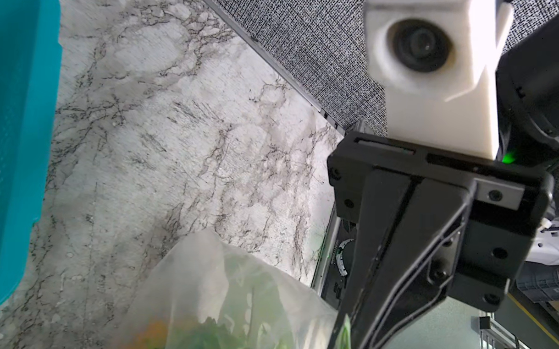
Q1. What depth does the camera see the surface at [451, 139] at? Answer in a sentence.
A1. The distance from the camera to the surface at [451, 139] comes out to 12.3 centimetres.

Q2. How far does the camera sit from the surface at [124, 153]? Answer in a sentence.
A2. The estimated depth of the surface at [124, 153] from the camera is 38.1 centimetres.

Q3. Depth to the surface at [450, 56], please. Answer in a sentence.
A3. By my estimate, the surface at [450, 56] is 8.9 centimetres from the camera.

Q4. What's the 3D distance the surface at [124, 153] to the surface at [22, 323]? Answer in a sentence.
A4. A string stretched from the surface at [124, 153] to the surface at [22, 323] would measure 17.5 centimetres.

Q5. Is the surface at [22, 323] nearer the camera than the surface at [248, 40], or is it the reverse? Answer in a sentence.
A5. In this photo, of the surface at [22, 323] and the surface at [248, 40], the one closer to the camera is the surface at [22, 323].

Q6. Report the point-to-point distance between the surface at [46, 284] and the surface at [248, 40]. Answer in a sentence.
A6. The segment joining the surface at [46, 284] and the surface at [248, 40] has a length of 42.5 centimetres.

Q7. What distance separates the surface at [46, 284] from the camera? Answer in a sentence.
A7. The estimated depth of the surface at [46, 284] from the camera is 30.1 centimetres.

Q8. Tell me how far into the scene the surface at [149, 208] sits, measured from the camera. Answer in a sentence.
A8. The surface at [149, 208] has a depth from the camera of 37.1 centimetres.

